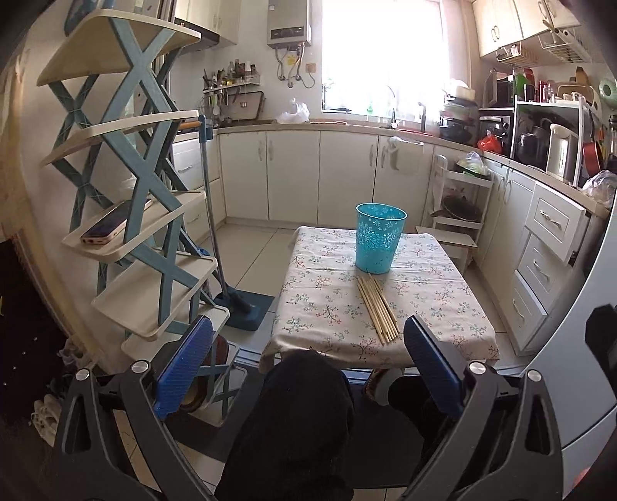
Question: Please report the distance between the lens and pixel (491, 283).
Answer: approx. 106.8 cm

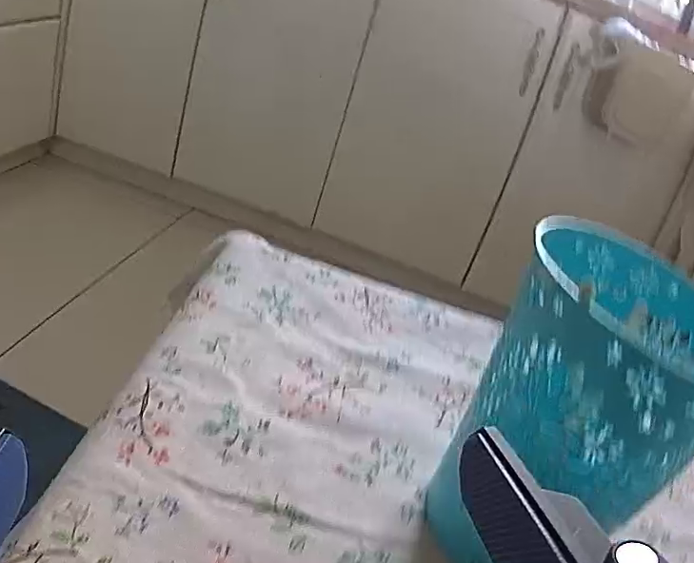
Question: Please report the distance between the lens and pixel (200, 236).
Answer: approx. 133.7 cm

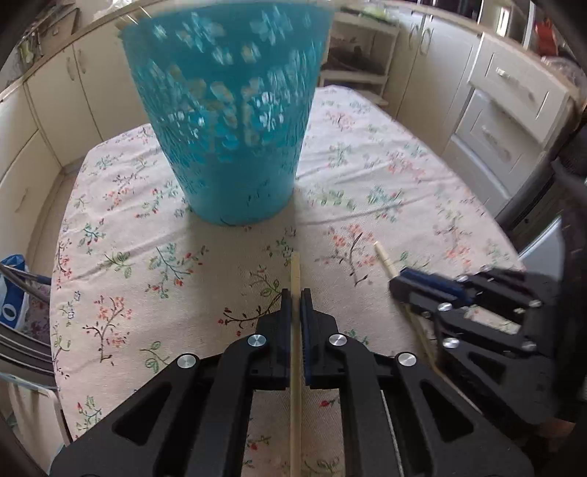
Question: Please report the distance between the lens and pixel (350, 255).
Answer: approx. 17.4 cm

